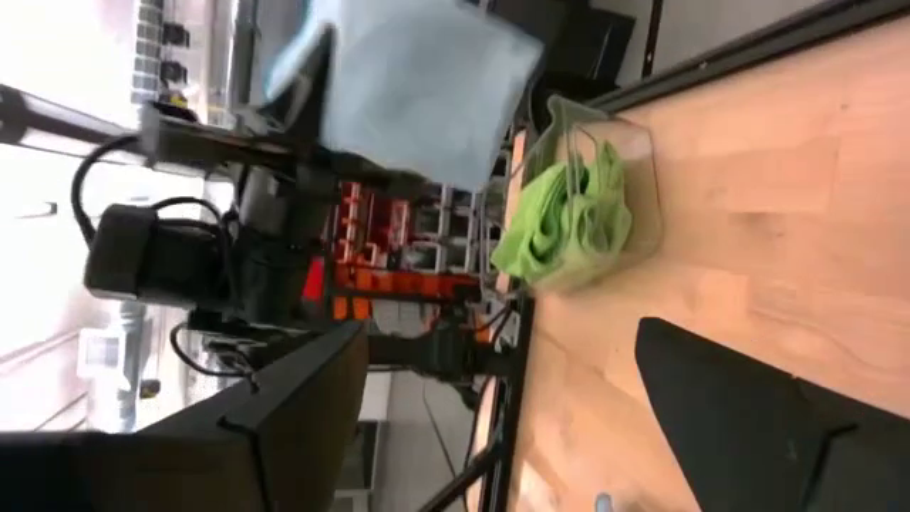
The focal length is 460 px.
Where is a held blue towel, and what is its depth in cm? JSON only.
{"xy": [413, 93], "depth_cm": 27.7}
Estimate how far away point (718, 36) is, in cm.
153.0
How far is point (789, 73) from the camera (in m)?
0.326
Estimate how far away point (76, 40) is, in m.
2.988
